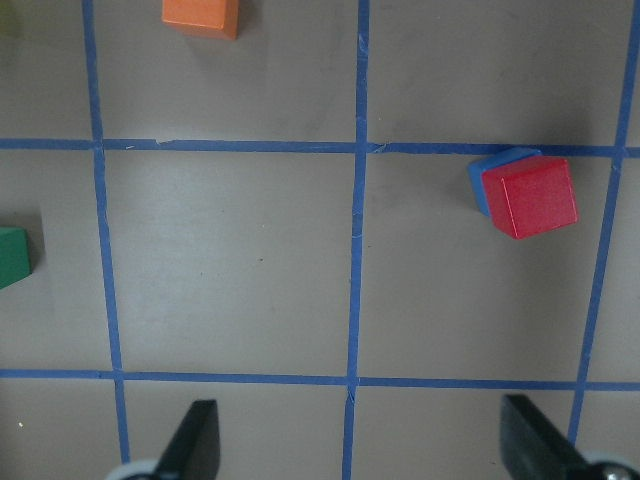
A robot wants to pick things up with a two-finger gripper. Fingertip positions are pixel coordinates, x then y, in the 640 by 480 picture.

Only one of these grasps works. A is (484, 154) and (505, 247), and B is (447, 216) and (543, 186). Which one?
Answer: A

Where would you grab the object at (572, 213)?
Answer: [[502, 144], [544, 240]]

